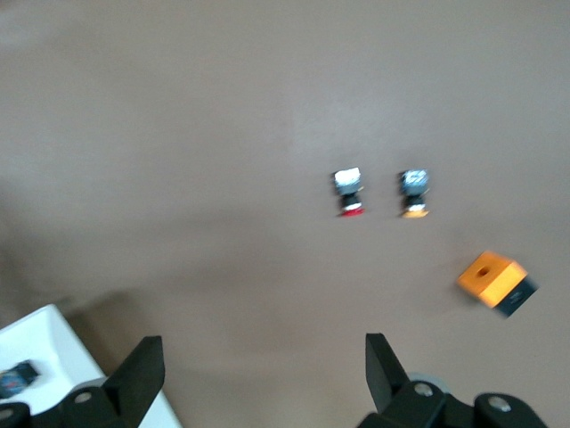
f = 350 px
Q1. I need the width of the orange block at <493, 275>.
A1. About 8.1 cm across.

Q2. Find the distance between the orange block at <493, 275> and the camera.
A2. Estimated at 55.4 cm.

